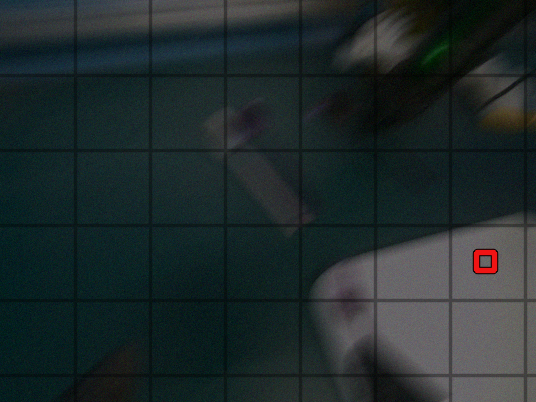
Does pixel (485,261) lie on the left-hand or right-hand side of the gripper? right
